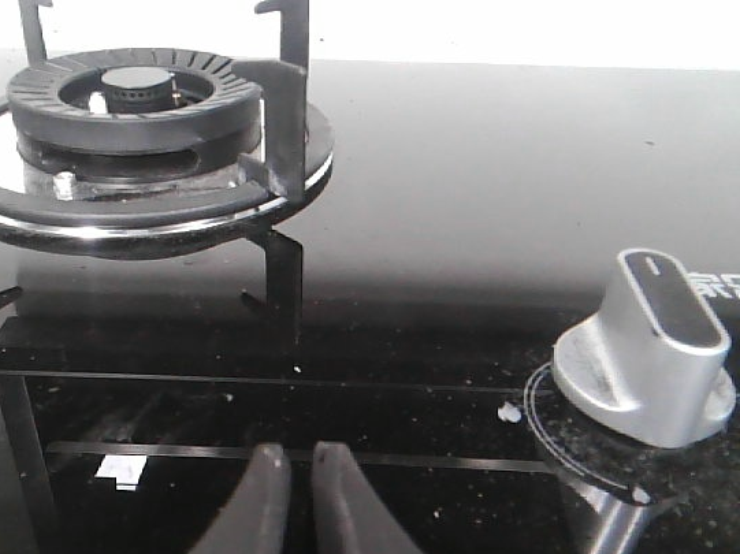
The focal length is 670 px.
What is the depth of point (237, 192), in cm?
27.4
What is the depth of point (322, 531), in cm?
9.3
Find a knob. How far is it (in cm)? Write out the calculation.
Location: (653, 357)
Edge pixels: (609, 428), (701, 297)
Size in pixels = √((701 − 609)² + (428 − 297)²) = 160 px
True size ≈ 3.8 cm
Depth = focal length × true size ÷ size in pixels = 670 × 3.8 ÷ 160 = 15.9 cm
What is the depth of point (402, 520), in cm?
15.7
